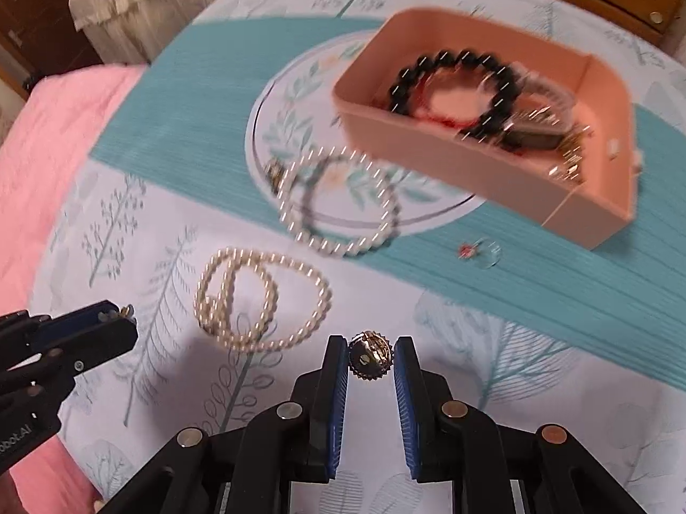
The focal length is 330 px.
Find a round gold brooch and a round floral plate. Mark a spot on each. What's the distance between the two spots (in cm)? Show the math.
Round gold brooch: at (369, 357), depth ≈ 12.6 cm
Round floral plate: at (296, 115), depth ≈ 22.3 cm
Gap across the image ≈ 16.1 cm
Depth gap = 22.3 - 12.6 = 9.7 cm
Straight-line distance = √(gap across the image² + depth gap²) = √(16.1² + 9.7²) = 18.8 cm
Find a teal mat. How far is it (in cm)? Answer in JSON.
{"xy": [593, 286], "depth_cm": 16.3}
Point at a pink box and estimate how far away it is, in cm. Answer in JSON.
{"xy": [460, 157], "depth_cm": 16.0}
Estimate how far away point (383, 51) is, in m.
0.193
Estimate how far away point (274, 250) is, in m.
0.195
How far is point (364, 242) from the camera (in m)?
0.184
